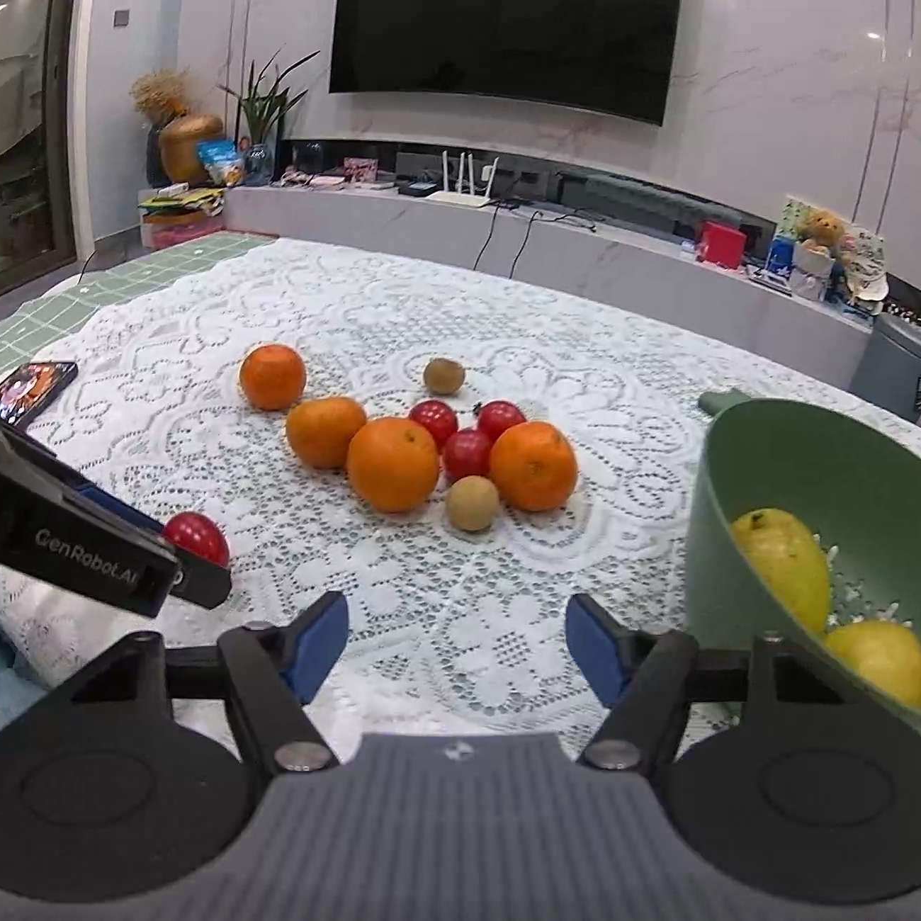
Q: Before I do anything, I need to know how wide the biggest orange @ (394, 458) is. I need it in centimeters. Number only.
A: 4.4
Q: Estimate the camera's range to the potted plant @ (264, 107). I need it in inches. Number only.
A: 66.6
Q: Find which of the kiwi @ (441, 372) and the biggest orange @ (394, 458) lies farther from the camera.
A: kiwi
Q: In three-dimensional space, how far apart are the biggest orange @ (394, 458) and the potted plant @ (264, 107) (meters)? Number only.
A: 2.231
